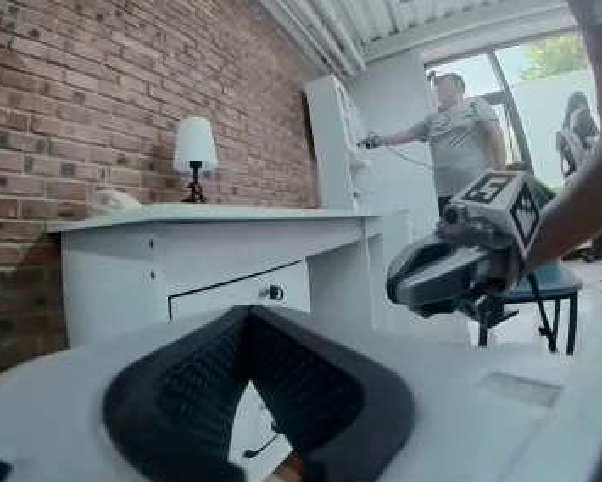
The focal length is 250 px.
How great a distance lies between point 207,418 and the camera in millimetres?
83

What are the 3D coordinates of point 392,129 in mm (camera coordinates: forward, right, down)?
(2830, 1112, -1241)

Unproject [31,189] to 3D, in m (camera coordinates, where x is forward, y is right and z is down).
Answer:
(0.417, -0.669, -0.097)

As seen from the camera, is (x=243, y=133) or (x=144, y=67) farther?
(x=243, y=133)

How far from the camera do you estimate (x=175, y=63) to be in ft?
2.675

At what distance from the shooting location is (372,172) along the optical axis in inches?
111.32

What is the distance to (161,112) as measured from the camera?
30.61 inches

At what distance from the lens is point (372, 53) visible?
2691 millimetres

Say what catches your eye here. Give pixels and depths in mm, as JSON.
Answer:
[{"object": "desk", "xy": [199, 262], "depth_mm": 285}]

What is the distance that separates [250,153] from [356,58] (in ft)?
7.149

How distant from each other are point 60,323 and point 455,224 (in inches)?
33.76

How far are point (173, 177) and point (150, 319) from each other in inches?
29.01

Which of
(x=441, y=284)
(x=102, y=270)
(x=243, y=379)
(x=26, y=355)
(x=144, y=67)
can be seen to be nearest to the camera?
(x=243, y=379)

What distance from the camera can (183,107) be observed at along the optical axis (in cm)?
87.4

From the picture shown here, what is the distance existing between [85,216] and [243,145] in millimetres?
861

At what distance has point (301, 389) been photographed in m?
0.088

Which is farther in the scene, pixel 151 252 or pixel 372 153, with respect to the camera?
pixel 372 153

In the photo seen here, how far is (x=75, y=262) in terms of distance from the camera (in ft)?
1.263
